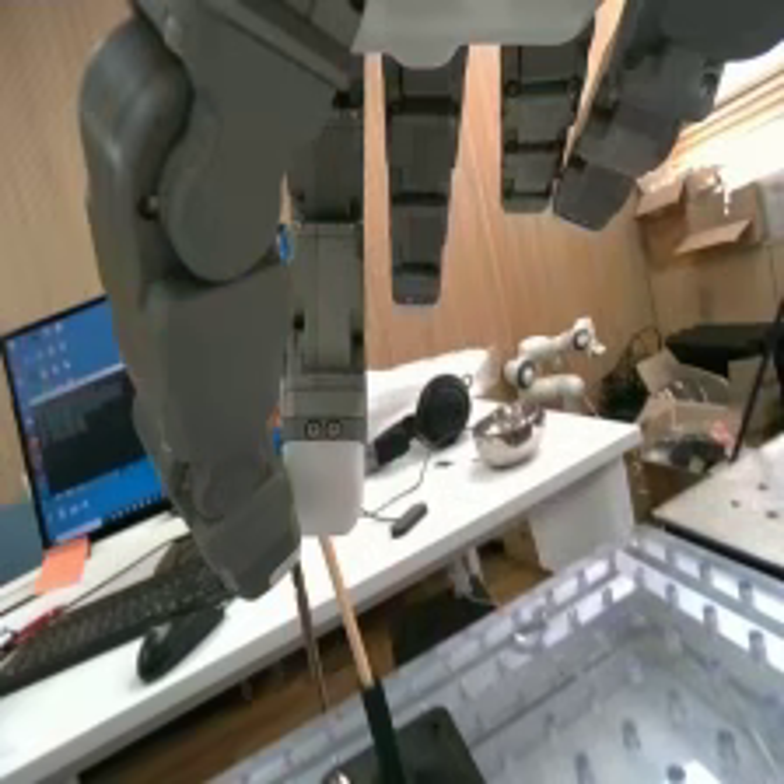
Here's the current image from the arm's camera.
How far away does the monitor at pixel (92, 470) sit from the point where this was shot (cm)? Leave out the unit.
86.4
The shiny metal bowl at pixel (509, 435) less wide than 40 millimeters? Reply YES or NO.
NO.
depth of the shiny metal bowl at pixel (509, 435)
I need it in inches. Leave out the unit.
27.7
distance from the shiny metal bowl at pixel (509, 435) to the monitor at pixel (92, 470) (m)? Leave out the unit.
0.737
